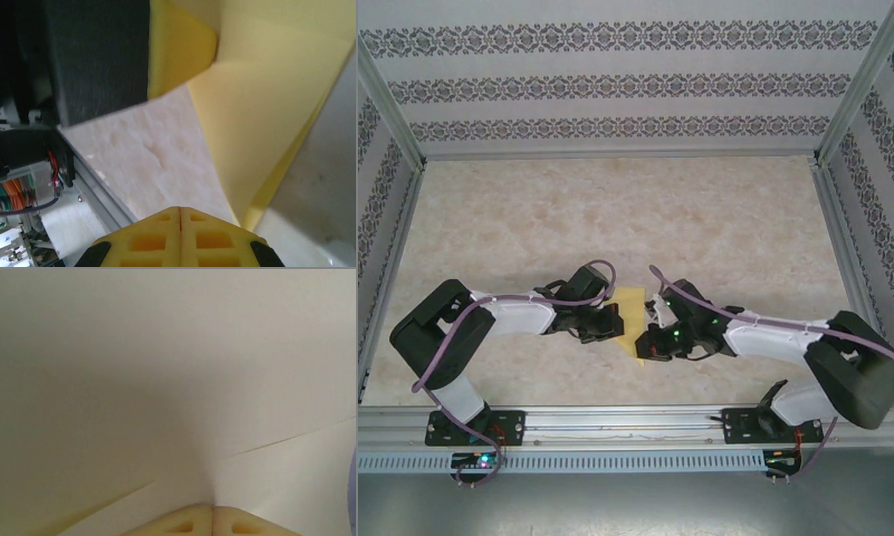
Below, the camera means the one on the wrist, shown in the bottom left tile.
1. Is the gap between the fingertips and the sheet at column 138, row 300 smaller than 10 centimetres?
yes
